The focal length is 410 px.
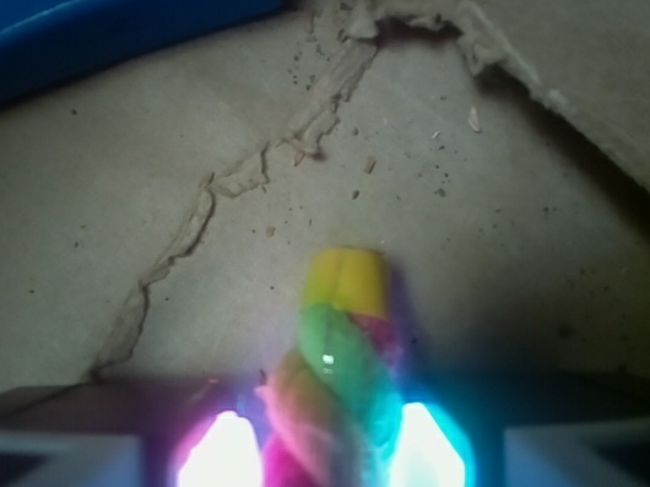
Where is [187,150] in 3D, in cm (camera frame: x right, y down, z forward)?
(-2.4, -1.6, 7.0)

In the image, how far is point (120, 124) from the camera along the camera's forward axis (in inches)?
2.77

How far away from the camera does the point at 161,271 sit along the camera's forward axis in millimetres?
67

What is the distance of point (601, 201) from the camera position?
6.7 cm

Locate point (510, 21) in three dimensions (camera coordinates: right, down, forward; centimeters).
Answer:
(3.0, -3.6, 6.6)

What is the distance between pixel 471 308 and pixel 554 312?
14 mm

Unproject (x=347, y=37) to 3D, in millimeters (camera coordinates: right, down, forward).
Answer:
(4, -35, 69)

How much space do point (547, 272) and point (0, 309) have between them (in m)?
0.095

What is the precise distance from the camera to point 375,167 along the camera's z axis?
2.71 inches

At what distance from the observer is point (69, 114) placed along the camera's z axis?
0.231 ft

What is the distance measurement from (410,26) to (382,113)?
0.016m

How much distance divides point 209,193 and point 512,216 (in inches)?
1.99

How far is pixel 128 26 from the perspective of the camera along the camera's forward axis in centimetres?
6.2

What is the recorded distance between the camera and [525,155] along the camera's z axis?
68 mm

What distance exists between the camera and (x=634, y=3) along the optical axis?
6.7cm

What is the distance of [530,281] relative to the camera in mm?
66

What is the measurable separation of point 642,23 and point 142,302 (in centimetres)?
9.7

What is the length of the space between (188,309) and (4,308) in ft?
0.113
